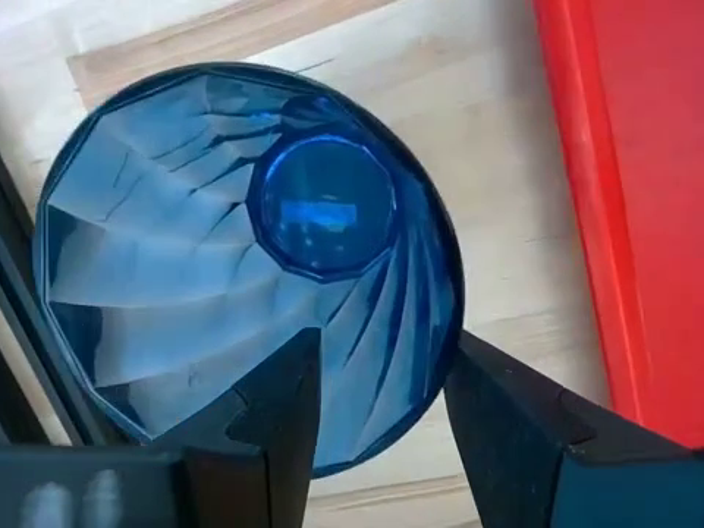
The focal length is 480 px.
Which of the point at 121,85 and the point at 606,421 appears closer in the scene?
the point at 606,421

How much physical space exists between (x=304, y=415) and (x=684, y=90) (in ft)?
0.598

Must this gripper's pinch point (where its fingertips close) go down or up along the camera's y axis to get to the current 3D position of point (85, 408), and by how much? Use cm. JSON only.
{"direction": "down", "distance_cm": 5.1}

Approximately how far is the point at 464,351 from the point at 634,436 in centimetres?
3.5

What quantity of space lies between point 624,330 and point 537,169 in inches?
2.76

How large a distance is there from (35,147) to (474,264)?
20.3 cm

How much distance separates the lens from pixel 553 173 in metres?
0.188

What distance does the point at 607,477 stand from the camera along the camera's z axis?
0.051 m

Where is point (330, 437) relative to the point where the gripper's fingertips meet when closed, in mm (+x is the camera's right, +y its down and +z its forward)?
(-13, 18, -4)

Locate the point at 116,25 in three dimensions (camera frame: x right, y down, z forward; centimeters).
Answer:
(-9.7, -9.8, 19.2)

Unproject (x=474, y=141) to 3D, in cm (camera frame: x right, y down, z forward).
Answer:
(4.8, -4.8, 18.9)

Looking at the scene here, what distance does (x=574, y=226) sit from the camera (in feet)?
0.630

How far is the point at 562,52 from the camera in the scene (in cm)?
15.6

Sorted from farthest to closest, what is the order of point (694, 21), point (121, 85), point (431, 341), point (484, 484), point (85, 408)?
point (85, 408), point (121, 85), point (694, 21), point (431, 341), point (484, 484)

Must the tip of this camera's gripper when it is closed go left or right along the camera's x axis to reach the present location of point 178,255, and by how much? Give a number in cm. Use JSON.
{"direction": "left", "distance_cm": 5.1}

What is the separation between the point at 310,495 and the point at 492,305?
140 mm

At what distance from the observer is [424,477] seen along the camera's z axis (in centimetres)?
23.8

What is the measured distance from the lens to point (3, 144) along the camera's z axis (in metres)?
0.213

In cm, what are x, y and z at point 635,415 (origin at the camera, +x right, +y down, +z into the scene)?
(11.4, 6.1, 19.1)

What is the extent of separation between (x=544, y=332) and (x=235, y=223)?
151mm

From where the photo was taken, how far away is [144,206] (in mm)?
114

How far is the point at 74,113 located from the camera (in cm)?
20.5

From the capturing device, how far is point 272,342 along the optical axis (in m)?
0.113

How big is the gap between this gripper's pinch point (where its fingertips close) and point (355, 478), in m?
0.162

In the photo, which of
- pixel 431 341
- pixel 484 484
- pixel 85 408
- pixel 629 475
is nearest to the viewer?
pixel 629 475

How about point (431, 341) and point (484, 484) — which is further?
point (431, 341)
